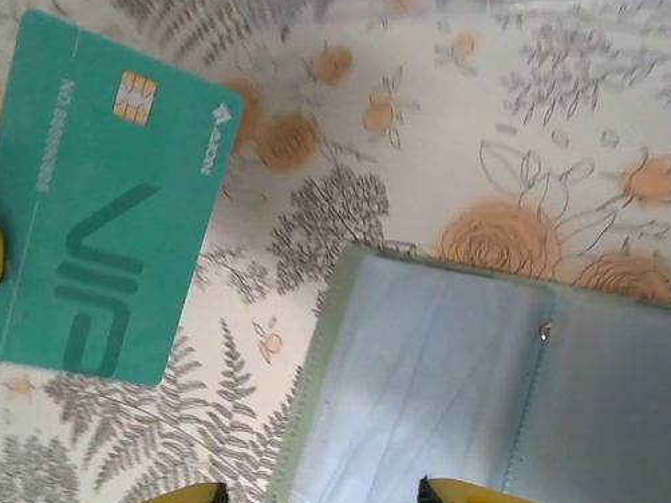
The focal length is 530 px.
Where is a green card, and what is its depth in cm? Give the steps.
Pixel: (86, 207)
Opposite edges: (62, 369), (134, 51)
Apparent size = √((134 − 62)² + (369 − 51)²) = 326 px
Actual size ≈ 8.2 cm
Distance = focal length × actual size ÷ apparent size = 530 × 8.2 ÷ 326 = 13.3 cm
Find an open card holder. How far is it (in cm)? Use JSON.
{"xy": [488, 400], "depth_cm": 16.6}
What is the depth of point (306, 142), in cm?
22.9
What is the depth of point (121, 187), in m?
0.131
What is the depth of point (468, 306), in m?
0.175
